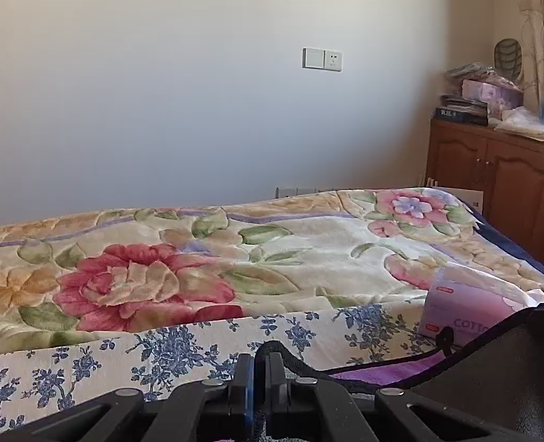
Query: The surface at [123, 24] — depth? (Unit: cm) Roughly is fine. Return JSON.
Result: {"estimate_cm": 129}
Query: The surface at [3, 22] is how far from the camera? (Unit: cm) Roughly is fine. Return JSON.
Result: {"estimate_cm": 112}
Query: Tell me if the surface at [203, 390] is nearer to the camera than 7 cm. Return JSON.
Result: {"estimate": false}
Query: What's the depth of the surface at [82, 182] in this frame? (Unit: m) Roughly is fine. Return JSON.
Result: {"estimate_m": 1.43}
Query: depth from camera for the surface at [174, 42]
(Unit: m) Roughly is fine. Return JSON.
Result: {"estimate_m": 1.37}
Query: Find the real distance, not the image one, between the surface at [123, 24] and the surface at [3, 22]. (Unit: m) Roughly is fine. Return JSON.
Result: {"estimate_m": 0.50}
